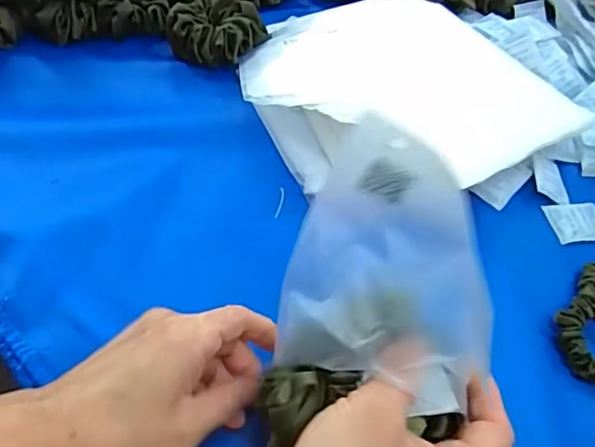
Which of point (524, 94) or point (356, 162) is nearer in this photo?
point (356, 162)

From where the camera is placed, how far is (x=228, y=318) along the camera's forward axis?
27.8 cm

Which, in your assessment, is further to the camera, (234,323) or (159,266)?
(159,266)

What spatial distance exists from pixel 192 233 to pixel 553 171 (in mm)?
275

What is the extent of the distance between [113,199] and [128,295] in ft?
0.261

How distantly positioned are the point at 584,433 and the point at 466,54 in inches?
12.10

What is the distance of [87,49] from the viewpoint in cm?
50.9

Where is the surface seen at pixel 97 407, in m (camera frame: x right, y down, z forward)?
(-0.087, 0.080, 0.236)

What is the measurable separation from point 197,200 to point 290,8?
274 millimetres

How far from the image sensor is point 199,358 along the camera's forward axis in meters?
0.262

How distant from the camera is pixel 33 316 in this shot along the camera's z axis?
1.082ft

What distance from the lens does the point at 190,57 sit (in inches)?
19.42

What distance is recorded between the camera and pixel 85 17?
500mm

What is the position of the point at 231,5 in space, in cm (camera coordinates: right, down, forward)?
(-6.0, -19.9, 50.5)

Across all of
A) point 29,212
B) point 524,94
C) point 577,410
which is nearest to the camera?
point 577,410

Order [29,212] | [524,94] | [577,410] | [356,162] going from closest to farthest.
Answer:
[356,162], [577,410], [29,212], [524,94]

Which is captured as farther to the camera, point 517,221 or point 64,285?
point 517,221

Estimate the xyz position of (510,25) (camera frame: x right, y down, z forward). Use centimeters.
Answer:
(19.4, -18.1, 52.2)

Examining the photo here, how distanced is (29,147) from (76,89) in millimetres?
74

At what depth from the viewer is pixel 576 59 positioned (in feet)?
1.668

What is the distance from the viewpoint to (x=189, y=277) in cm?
36.9

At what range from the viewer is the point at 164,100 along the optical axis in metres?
0.465

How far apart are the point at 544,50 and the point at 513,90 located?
0.089 metres
